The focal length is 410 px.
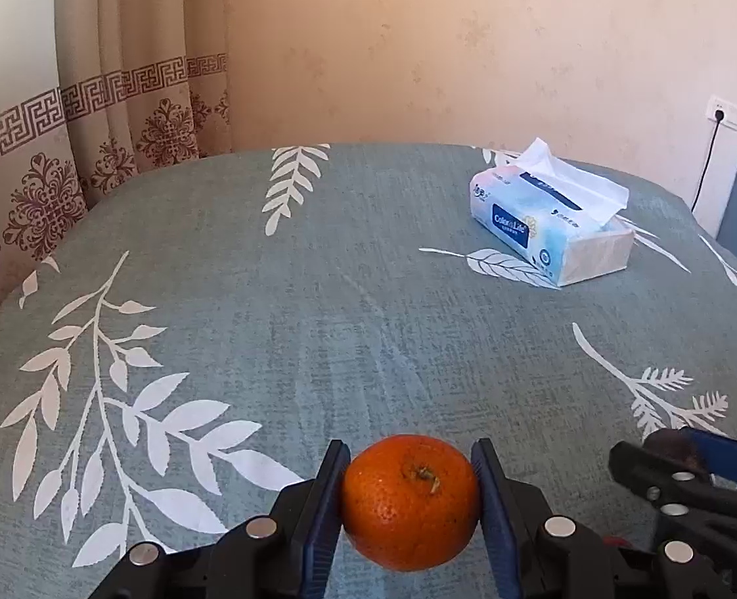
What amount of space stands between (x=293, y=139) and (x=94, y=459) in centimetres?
97.4

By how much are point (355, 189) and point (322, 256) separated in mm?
111

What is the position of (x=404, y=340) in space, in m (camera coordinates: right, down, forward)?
(0.021, 0.024, 0.238)

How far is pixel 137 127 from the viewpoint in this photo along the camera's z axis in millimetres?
587

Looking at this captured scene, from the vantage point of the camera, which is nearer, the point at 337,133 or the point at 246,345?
the point at 246,345

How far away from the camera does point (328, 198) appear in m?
0.38

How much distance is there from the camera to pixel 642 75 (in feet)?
2.79

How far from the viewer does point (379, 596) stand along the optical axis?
0.13 metres

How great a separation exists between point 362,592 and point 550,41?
117.3 centimetres

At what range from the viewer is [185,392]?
0.21 metres

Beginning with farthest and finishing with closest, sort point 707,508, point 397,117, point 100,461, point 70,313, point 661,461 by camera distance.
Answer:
point 397,117 > point 70,313 > point 100,461 > point 661,461 > point 707,508

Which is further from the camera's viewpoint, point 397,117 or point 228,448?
point 397,117

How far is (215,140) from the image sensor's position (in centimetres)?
91.5

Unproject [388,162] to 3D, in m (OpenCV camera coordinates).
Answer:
(0.019, -0.149, 0.420)

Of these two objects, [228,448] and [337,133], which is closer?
[228,448]

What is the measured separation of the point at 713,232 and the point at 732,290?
4.267ft

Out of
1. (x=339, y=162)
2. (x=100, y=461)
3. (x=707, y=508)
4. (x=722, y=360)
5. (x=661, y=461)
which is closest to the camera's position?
(x=707, y=508)

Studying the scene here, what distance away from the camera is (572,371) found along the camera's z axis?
0.21m

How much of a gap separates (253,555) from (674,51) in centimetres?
143.4

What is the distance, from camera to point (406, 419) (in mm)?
195

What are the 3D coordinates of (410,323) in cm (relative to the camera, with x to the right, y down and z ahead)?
(2.6, 1.5, 24.8)

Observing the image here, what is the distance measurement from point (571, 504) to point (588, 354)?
107 millimetres

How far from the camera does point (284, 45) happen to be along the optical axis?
85.6cm
